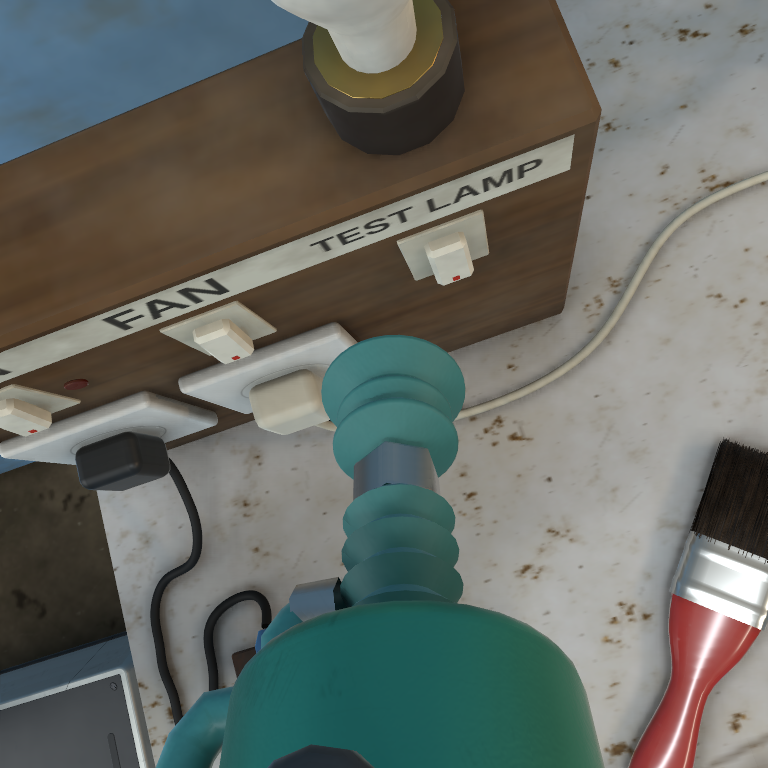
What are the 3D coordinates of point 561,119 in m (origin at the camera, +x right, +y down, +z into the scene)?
(0.056, -0.084, 0.228)

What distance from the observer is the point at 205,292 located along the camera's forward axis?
0.263 m

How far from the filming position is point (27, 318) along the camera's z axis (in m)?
0.253

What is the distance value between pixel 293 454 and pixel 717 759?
30.4 centimetres

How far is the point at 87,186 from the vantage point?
10.15 inches

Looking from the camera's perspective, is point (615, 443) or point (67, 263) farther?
point (615, 443)

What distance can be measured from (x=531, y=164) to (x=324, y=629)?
20.7 cm

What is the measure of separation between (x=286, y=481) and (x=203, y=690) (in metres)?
0.143

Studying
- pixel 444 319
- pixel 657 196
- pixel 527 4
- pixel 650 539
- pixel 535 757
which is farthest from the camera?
pixel 657 196

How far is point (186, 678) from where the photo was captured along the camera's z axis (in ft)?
1.526

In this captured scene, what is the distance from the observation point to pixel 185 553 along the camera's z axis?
1.573 feet

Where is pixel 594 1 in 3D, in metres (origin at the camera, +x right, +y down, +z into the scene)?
(0.143, -0.260, 0.489)

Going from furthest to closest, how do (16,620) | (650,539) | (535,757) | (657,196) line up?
(16,620) → (657,196) → (650,539) → (535,757)

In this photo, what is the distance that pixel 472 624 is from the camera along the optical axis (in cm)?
6.9

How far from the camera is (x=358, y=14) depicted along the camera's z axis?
0.169m

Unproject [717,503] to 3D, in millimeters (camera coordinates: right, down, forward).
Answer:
(189, 68, 408)

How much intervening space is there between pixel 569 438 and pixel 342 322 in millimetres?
179

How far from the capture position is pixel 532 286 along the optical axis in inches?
14.99

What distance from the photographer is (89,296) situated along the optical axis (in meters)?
0.250

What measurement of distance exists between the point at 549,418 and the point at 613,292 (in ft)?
0.294

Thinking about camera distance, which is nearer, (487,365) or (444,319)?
(444,319)

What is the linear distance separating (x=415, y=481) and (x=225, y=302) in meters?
0.194

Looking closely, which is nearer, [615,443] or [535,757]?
[535,757]
